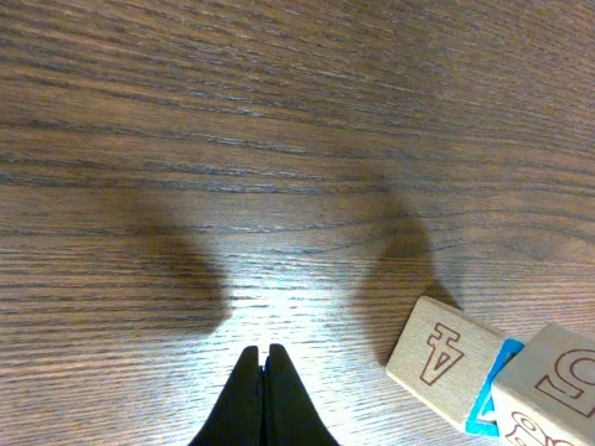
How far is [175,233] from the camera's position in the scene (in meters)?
0.090

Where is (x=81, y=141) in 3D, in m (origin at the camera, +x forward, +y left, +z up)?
(0.075, 0.042, 0.016)

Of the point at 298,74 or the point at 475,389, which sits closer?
the point at 298,74

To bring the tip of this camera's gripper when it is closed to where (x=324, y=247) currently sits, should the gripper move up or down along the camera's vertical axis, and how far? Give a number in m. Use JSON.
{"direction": "up", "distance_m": 0.027}

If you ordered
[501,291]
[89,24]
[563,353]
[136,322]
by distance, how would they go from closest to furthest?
1. [89,24]
2. [136,322]
3. [563,353]
4. [501,291]

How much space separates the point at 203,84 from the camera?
0.274 ft

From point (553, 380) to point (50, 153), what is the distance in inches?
5.20

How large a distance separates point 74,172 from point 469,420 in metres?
0.122

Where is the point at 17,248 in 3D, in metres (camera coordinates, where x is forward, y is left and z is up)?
(0.075, 0.055, -0.005)

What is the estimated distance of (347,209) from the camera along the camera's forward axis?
113 mm

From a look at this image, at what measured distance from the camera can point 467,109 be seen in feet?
0.408

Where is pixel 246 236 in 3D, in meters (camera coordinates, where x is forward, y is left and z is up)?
(0.099, 0.013, -0.003)

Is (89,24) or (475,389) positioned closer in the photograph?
(89,24)

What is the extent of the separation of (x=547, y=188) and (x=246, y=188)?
0.405ft

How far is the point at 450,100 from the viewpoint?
0.120m

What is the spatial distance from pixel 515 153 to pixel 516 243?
0.037m

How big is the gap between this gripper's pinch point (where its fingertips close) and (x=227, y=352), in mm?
16

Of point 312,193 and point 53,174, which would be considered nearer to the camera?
point 53,174

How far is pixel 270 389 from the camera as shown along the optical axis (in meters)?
0.071

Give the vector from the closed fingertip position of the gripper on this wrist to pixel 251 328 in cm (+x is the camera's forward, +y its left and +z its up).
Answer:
(1.4, 0.5, 0.5)

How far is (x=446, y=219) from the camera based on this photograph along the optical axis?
0.443 feet

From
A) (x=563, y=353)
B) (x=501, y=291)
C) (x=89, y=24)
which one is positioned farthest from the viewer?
(x=501, y=291)

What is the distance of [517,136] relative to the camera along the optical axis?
14.0cm

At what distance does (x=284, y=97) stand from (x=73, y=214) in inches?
2.07

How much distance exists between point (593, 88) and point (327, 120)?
114mm

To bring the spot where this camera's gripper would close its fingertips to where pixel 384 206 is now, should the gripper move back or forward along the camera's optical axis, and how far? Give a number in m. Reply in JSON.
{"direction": "forward", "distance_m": 0.025}

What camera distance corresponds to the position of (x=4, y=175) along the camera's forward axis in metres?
0.070
